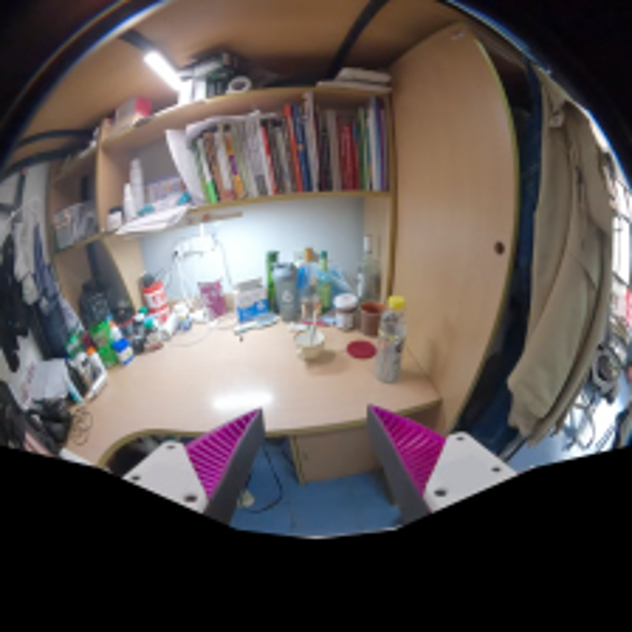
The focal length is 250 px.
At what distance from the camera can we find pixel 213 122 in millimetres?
510

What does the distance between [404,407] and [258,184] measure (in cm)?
76.3

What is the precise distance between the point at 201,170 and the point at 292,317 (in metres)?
0.63

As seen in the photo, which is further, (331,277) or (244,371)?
(331,277)

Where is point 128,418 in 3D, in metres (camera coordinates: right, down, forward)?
(-0.533, 0.294, 0.485)

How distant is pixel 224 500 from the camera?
0.07m

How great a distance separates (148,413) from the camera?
0.52 m

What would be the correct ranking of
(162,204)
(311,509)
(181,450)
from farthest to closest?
1. (311,509)
2. (162,204)
3. (181,450)

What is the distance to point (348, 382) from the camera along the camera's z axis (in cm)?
65.7

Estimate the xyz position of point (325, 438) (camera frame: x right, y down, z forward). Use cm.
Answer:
(3.2, 48.6, 88.0)

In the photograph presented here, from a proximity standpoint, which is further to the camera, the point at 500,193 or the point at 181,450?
the point at 500,193

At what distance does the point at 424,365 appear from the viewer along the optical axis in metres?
0.68

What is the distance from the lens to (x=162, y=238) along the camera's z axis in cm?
96.6

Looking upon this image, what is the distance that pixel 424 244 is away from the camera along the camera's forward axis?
0.61 metres

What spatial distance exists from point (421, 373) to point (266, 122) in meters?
0.90

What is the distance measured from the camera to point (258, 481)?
1.09 metres

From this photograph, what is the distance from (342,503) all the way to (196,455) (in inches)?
50.26
